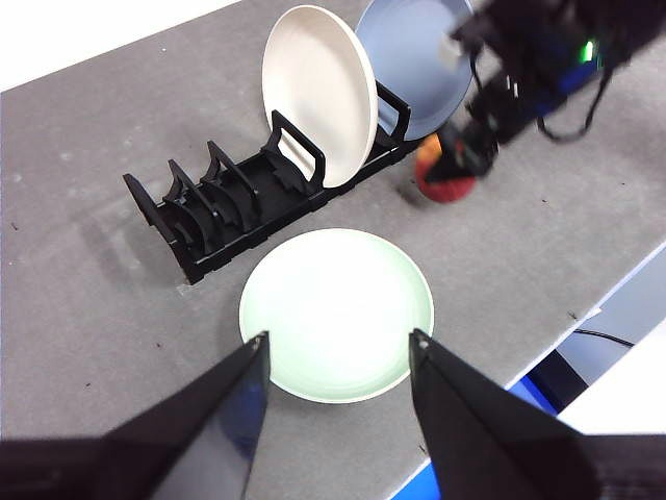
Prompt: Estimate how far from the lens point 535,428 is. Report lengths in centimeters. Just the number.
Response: 8.0

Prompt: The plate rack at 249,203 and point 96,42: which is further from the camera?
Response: point 96,42

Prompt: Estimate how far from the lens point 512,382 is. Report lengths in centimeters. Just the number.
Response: 47.6

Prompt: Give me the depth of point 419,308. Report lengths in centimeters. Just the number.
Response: 50.2

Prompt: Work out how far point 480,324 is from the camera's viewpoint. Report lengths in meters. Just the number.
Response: 0.506

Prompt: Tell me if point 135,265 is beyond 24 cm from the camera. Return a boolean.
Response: true

